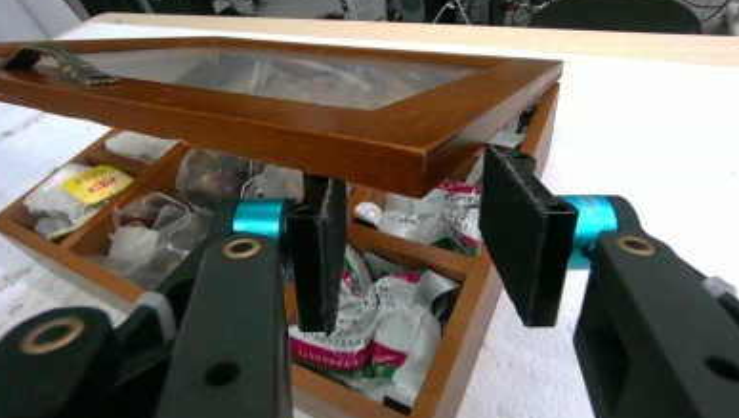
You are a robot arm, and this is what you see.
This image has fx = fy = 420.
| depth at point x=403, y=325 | 14.7 centimeters |
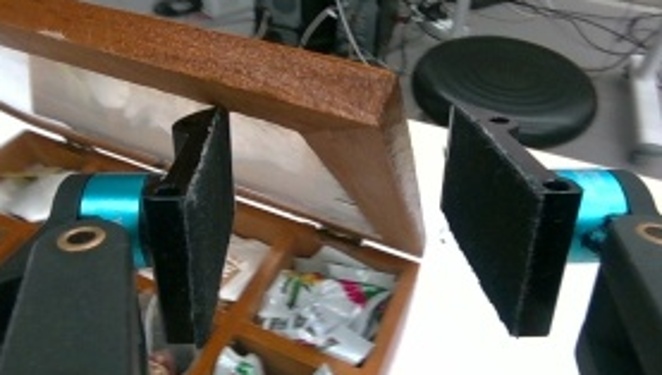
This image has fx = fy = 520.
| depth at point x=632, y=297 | 6.8 centimeters |
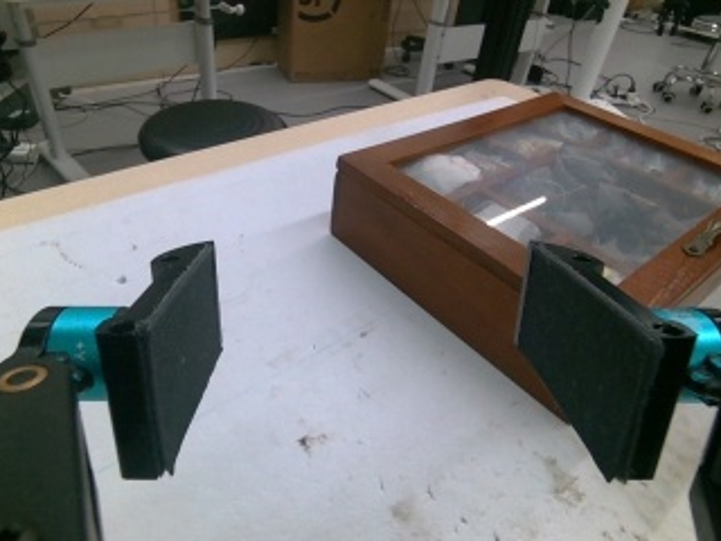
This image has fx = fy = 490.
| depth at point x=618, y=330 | 7.8 centimeters |
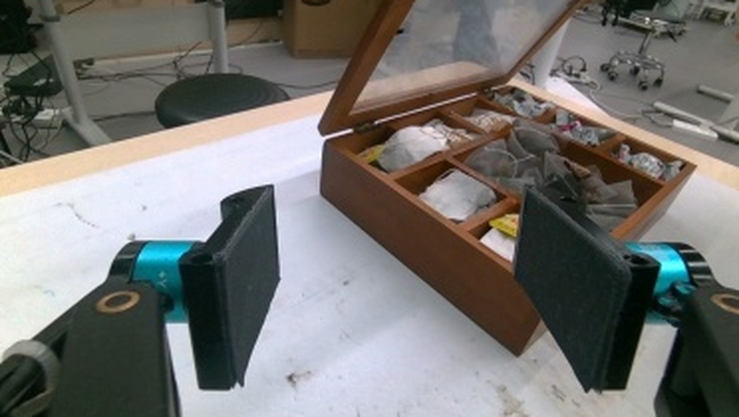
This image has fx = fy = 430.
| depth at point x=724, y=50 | 363.2 centimeters |
